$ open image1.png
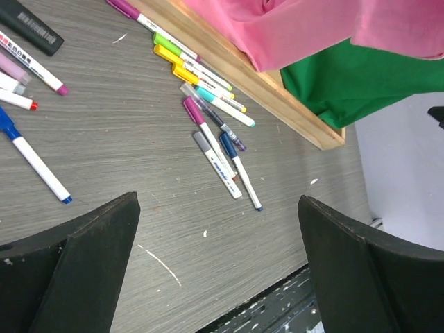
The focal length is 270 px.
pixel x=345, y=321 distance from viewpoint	3.7 inches
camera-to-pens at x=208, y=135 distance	15.3 inches
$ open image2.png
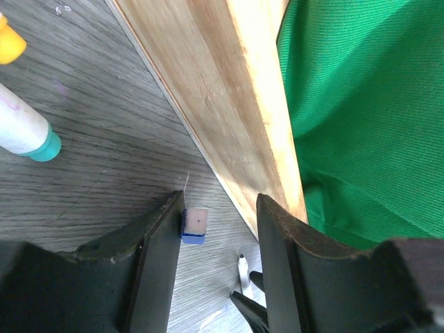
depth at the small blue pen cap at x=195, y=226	5.5 inches
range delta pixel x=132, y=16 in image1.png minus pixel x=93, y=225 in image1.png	9.6 inches
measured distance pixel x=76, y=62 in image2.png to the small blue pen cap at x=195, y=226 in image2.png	3.5 inches
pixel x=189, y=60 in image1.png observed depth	15.1 inches
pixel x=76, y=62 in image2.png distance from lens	3.5 inches
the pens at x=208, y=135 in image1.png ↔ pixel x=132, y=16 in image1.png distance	7.0 inches
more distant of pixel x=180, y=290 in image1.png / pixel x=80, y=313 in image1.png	pixel x=180, y=290 in image1.png
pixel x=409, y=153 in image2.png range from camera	6.0 inches
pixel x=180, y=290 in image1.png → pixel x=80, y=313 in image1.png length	10.6 inches
